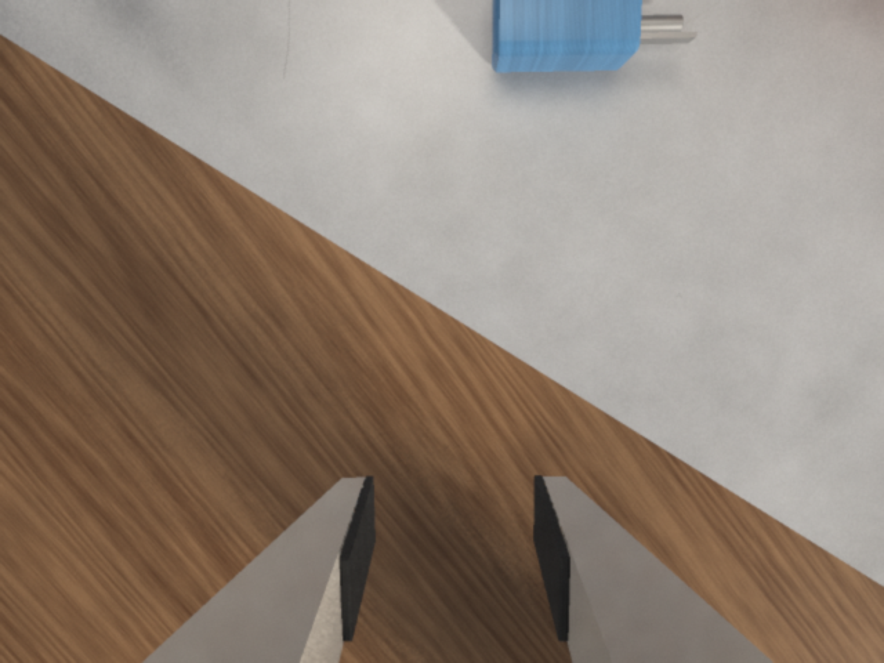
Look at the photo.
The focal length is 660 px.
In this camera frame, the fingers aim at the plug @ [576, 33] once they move up.
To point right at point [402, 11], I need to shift 15 mm to the left and 123 mm up.
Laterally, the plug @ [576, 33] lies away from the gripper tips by 31 mm to the right.
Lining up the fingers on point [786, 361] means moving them 105 mm to the right and 19 mm up.
